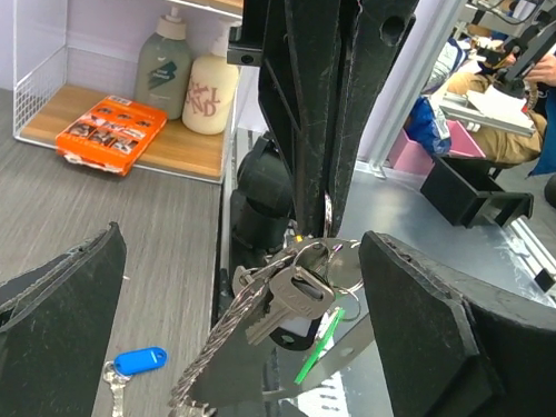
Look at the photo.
pixel (274, 158) range from camera: 18.7 in.
pixel (299, 7) range from camera: 5.6 in.
the orange packet near (109, 135) range from camera: 23.8 in.
pixel (337, 195) range from camera: 6.5 in.
the blue key near (136, 360) range from camera: 15.4 in.
pixel (512, 86) range from camera: 51.6 in.
depth at pixel (443, 345): 3.6 in.
pixel (434, 373) observed depth: 3.8 in.
